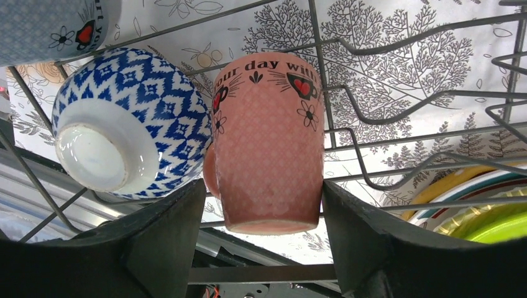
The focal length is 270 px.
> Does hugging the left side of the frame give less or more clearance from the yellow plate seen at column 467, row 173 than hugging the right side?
more
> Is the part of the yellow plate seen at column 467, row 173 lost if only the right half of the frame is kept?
no
